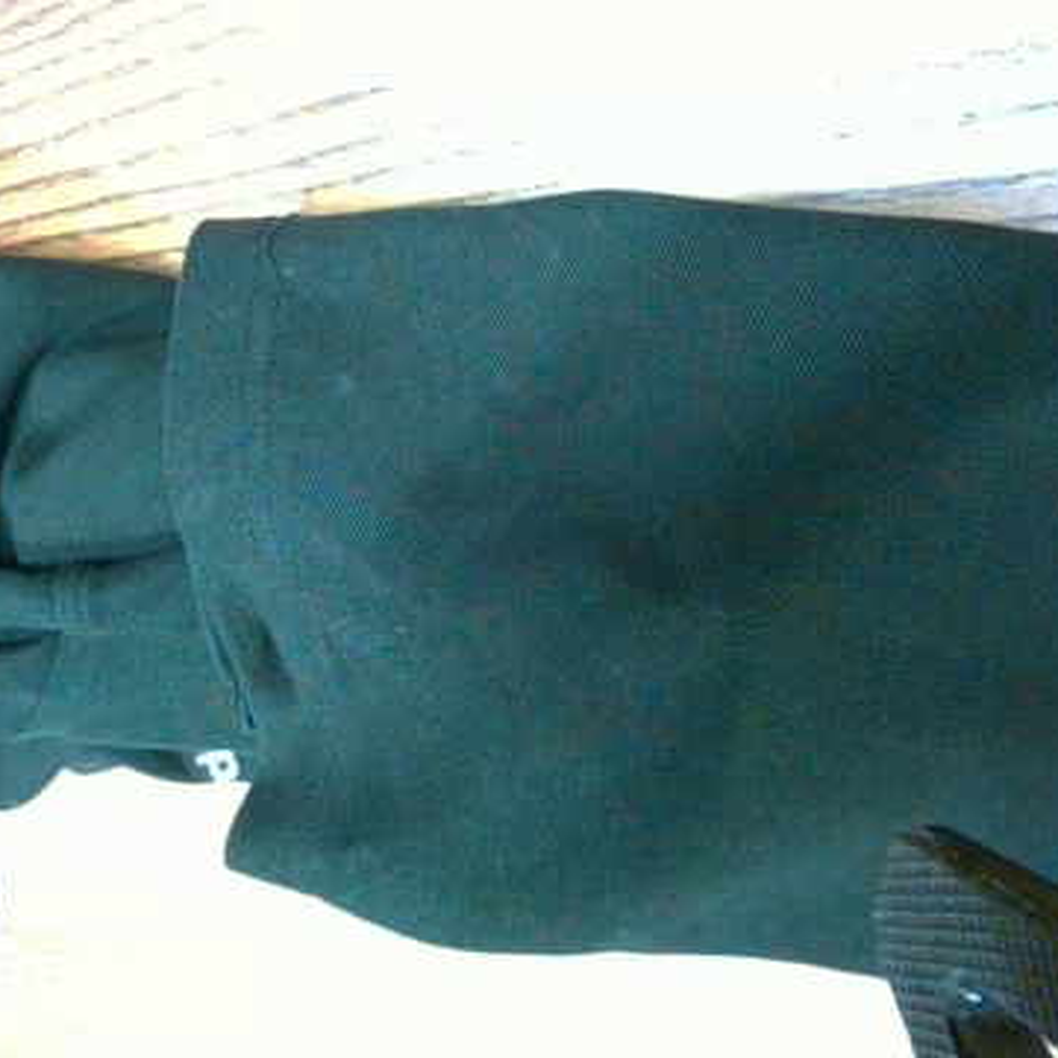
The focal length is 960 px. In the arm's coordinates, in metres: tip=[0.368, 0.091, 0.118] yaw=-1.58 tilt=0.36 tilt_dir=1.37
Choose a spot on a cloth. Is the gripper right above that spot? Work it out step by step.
Cloth: pixel (697, 515)
Spot straight below the gripper: (607, 552)
Gap right in the image ~ 0.015 m
Gap up in the image ~ 0.007 m
Image right, in the arm's axes = (cos(yaw), sin(yaw)) = (cos(-1.58), sin(-1.58)) = (-0.009, -1.000)
Image up, in the arm's axes = (-sin(yaw), cos(yaw)) = (1.000, -0.009)
Move = gap right * image right + gap up * image up = 0.015 * (-0.009, -1.000) + 0.007 * (1.000, -0.009) = (0.007, -0.015) m
Target = tip + move = (0.368, 0.091) + (0.007, -0.015) = (0.375, 0.076) m
Distance to move = sqrt(0.007**2 + (-0.015)**2) = 0.017 m
Lined up (within 0.02 m)? 0.017 < 0.02, so yes
